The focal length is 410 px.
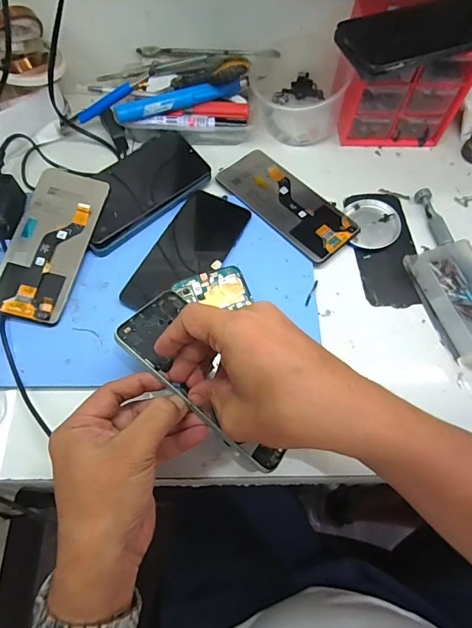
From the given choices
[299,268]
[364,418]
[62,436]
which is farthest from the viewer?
[299,268]

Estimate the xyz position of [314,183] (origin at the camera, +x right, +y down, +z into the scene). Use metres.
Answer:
(0.098, -0.162, 0.502)

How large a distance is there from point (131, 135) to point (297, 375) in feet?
1.31

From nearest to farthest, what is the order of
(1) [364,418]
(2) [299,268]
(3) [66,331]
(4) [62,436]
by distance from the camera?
(1) [364,418], (4) [62,436], (3) [66,331], (2) [299,268]

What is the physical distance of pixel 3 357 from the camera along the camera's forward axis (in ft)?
1.21

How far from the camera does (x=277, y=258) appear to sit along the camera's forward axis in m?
0.43

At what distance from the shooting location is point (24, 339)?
376 mm

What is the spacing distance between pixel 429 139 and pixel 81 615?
1.953ft

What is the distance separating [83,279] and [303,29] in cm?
39.8

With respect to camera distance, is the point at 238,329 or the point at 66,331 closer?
the point at 238,329

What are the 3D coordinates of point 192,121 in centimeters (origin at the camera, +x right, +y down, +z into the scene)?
(-5.1, -22.7, 47.6)

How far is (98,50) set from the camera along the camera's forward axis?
1.636ft

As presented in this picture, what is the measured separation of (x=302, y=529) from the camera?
524mm

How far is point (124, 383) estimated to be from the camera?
307mm

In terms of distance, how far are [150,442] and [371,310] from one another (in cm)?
26.3

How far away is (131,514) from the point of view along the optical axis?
248mm

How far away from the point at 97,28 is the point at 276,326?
1.515 feet

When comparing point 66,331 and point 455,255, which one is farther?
point 455,255

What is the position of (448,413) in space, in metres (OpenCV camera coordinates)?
(0.197, 0.092, 0.376)

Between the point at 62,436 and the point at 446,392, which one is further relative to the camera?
the point at 446,392

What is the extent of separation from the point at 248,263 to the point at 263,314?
7.19 inches

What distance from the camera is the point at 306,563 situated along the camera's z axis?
458 mm

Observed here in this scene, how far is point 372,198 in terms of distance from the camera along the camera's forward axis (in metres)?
0.47
